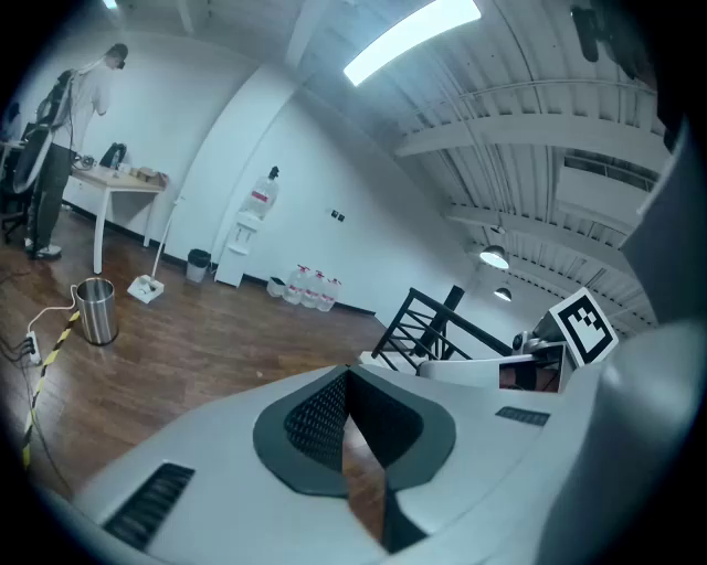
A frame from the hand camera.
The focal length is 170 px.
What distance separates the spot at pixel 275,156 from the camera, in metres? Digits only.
1.672
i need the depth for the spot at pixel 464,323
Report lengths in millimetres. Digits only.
1385
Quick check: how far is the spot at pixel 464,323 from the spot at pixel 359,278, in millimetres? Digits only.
1860
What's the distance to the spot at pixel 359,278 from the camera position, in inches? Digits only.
115.9
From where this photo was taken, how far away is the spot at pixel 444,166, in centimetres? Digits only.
231.0
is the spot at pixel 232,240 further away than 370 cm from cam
No.
